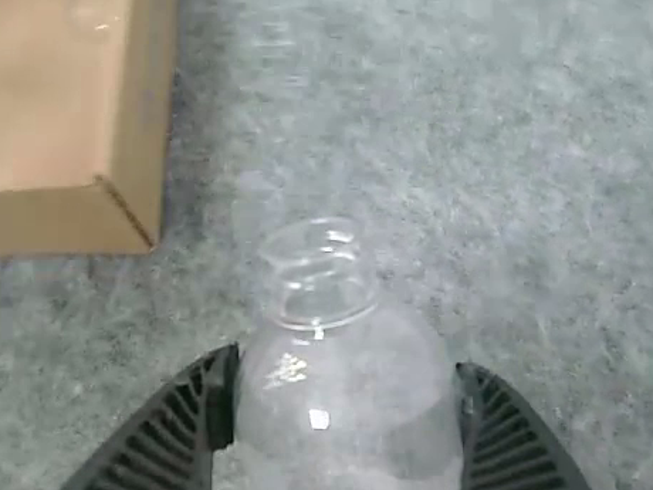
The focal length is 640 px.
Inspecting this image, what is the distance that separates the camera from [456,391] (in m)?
0.13

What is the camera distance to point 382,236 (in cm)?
24.5

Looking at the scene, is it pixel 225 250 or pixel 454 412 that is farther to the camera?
pixel 225 250

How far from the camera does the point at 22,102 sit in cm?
27.5

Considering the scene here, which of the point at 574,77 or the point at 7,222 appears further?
the point at 574,77

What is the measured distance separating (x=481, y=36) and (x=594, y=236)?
0.10 meters

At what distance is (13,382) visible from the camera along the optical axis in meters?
0.23

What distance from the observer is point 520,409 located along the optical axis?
0.370ft

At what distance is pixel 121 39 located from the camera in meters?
0.21

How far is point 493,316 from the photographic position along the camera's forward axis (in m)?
0.23

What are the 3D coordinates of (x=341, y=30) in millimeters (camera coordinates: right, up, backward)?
(7, 94, -286)

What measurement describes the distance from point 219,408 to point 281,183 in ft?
0.47

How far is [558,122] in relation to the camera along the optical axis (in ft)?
0.86

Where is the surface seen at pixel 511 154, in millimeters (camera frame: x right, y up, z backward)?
(74, 36, -257)

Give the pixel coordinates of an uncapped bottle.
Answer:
[347, 415]

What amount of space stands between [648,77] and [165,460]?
25.5cm

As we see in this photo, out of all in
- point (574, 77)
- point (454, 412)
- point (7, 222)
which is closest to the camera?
point (454, 412)
